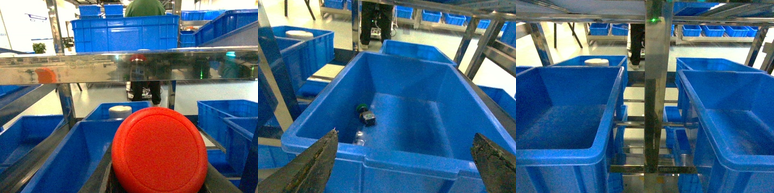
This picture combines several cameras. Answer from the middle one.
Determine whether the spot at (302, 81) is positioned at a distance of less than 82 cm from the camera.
yes

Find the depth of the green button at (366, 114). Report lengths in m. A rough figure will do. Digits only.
0.50

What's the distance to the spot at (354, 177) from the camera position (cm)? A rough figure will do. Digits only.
23

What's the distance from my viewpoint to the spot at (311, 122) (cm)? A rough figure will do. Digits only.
26

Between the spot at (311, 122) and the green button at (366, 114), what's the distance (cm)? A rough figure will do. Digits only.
25

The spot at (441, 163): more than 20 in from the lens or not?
no

